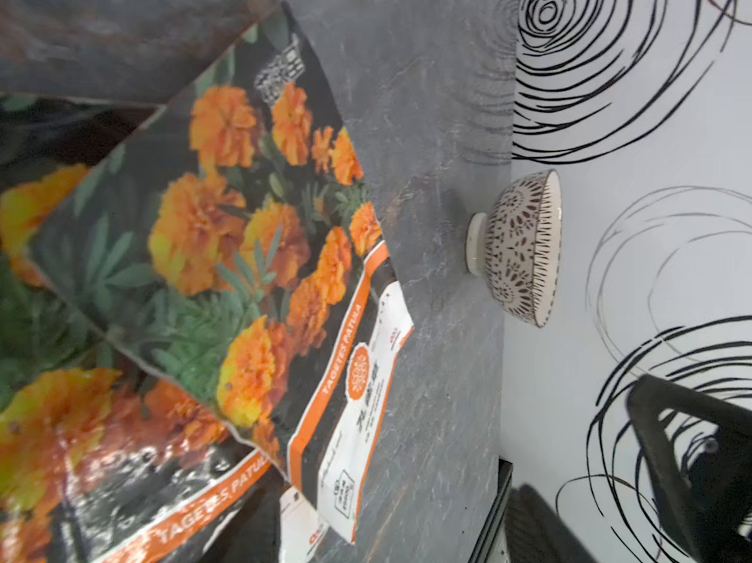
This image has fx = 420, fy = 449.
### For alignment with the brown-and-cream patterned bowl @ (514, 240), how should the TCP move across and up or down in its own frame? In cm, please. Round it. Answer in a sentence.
Move 8 cm right and 3 cm down.

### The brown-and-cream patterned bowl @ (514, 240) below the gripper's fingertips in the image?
No.

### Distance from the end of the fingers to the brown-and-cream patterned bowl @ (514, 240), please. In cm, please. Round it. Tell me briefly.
21 cm in a straight line.

